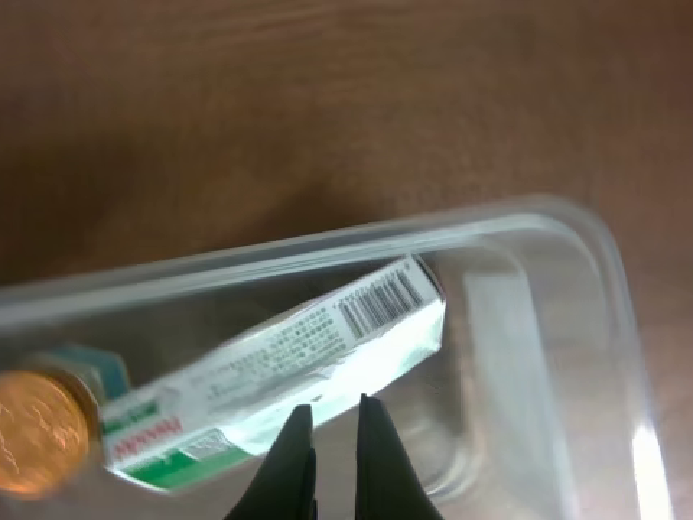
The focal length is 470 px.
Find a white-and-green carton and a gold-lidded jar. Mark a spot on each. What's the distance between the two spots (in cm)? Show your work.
White-and-green carton: pixel (201, 419), depth ≈ 15.4 cm
Gold-lidded jar: pixel (28, 425), depth ≈ 14.9 cm
Offset across the image ≈ 5.4 cm
Depth offset = 15.4 − 14.9 = 0.5 cm
Distance = √(offset across the image² + depth offset²) = √(5.4² + 0.5²) = 5.4 cm
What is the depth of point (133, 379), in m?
0.205
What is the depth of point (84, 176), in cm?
20.7
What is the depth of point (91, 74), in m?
0.209
